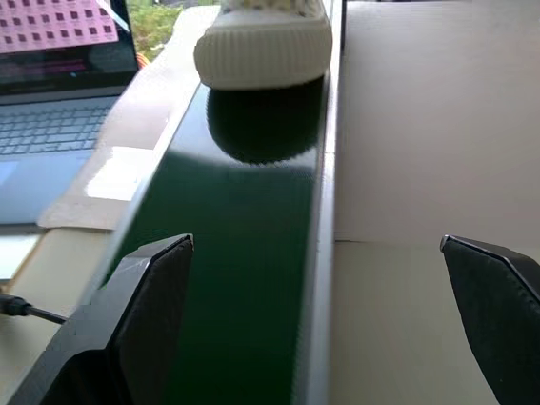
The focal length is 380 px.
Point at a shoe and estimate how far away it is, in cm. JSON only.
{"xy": [261, 43], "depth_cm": 24.1}
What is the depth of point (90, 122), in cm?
42.0
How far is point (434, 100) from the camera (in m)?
0.293
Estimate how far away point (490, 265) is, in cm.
8.1
